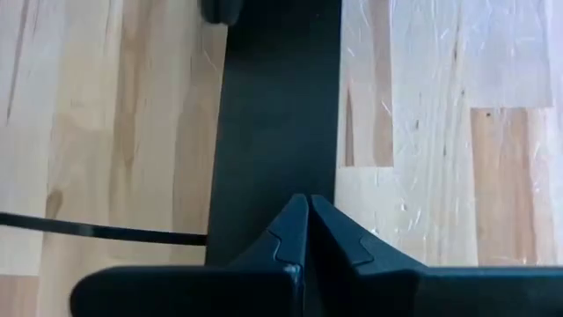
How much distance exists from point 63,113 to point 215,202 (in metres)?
0.134

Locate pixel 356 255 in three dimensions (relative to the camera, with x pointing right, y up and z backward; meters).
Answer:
(0.016, -0.021, -0.062)

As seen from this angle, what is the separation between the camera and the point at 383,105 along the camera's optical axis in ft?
0.561

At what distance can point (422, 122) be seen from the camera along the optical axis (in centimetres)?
16.7

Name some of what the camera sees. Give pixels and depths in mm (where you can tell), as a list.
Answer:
- thin black cord (89, 231)
- flat black strip (277, 115): 151 mm

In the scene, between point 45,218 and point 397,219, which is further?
point 45,218

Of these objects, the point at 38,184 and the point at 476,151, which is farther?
the point at 38,184

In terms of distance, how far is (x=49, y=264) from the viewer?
18.2 cm

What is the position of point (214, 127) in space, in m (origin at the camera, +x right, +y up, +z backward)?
(-0.043, 0.021, -0.181)

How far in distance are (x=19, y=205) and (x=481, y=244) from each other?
0.289 metres

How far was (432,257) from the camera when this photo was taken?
15.9cm

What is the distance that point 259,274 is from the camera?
1.33 inches

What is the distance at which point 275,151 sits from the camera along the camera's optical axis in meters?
0.148

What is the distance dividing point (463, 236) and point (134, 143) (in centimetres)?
20.7

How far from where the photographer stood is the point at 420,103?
0.554 ft

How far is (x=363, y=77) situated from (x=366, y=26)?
0.033 meters

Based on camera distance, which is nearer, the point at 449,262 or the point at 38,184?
the point at 449,262

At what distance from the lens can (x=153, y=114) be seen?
18.6 cm
